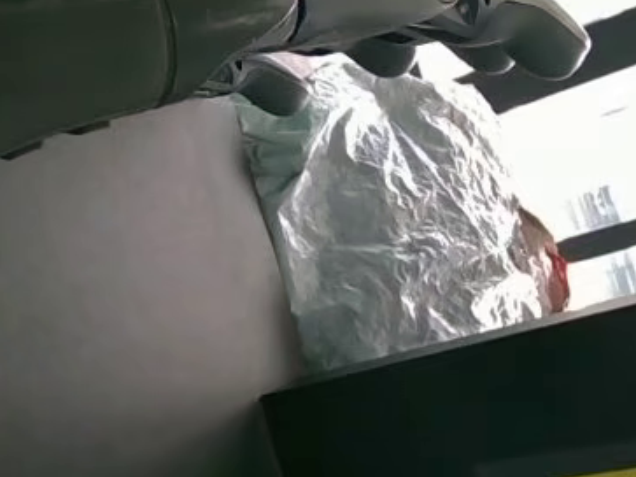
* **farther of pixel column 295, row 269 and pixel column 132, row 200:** Pixel column 295, row 269.
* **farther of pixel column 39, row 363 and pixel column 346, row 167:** Pixel column 346, row 167.
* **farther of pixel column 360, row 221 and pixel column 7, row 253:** Pixel column 360, row 221.
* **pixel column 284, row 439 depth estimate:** 36.2 centimeters.
